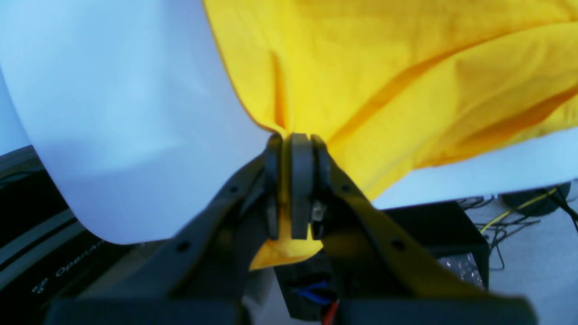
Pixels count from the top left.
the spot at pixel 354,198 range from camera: 3.2 inches
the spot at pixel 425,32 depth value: 6.0 inches
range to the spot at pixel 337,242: 3.4 inches
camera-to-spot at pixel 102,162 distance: 10.2 inches
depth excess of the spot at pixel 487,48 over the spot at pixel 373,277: 3.1 inches
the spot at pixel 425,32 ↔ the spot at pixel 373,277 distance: 6.1 inches
